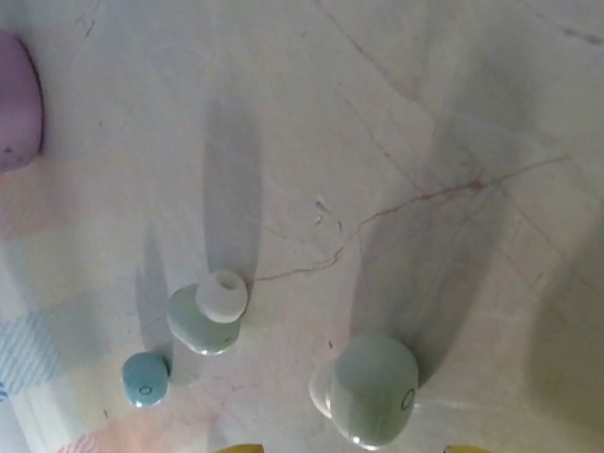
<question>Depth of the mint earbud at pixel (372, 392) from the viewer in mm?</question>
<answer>90</answer>
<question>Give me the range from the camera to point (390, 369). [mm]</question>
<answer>91</answer>
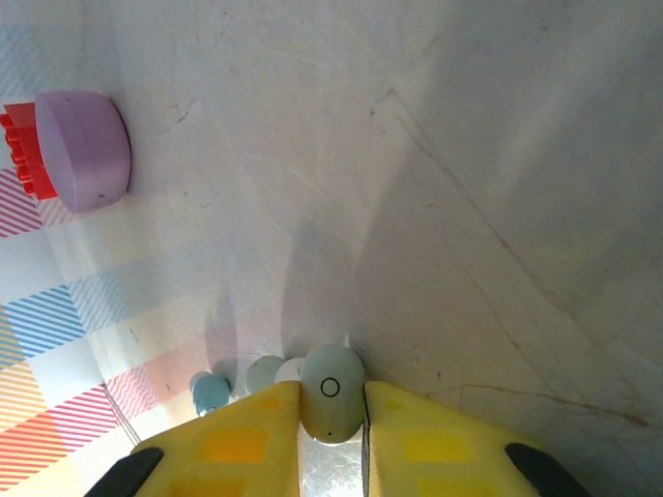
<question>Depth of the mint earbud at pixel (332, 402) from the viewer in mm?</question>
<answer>87</answer>
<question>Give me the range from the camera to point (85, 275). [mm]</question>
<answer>386</answer>
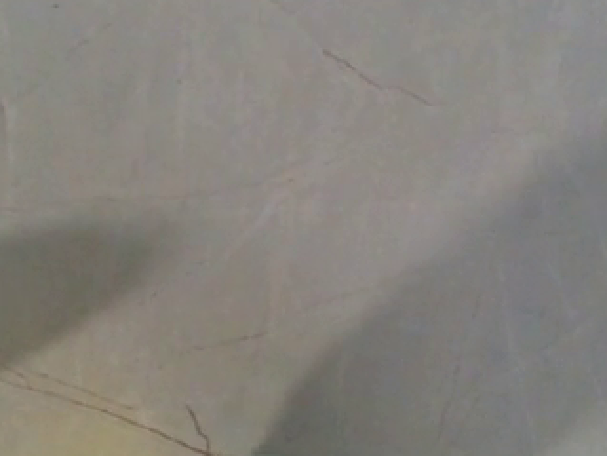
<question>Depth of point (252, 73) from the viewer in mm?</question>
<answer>91</answer>
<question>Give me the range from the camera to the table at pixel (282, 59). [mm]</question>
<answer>92</answer>
